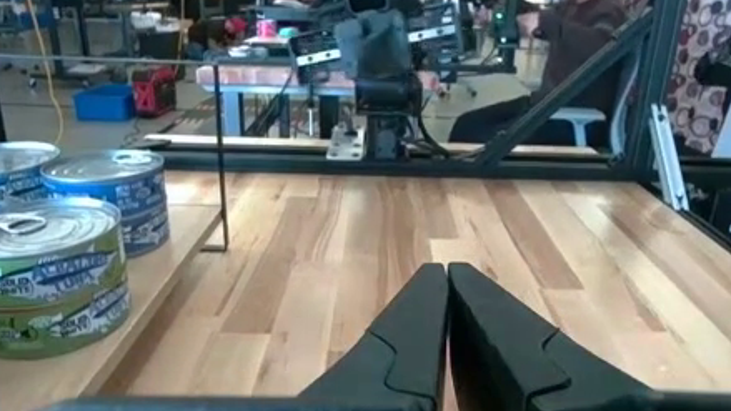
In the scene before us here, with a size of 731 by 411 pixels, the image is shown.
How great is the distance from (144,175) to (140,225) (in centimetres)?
3.9

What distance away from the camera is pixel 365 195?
686 millimetres

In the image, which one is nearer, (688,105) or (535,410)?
(535,410)

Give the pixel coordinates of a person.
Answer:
(573, 15)

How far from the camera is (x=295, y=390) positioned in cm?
35.4

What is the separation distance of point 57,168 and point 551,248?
17.63 inches

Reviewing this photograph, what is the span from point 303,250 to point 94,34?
457.3cm

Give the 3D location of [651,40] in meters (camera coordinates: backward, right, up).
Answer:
(-0.695, 0.386, 0.222)

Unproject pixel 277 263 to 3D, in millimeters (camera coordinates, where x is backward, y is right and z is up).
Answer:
(-518, -82, -55)

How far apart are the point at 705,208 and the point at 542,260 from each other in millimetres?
403

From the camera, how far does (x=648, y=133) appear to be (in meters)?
0.722

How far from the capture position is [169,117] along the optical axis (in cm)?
439.3

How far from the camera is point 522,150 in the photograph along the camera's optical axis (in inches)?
32.13

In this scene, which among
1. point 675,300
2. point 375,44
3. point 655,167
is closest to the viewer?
point 675,300

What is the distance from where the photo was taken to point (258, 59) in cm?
185.1

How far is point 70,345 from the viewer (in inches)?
12.52

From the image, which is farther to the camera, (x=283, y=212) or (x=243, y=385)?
(x=283, y=212)

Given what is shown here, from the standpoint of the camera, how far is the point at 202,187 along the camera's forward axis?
70.3 cm
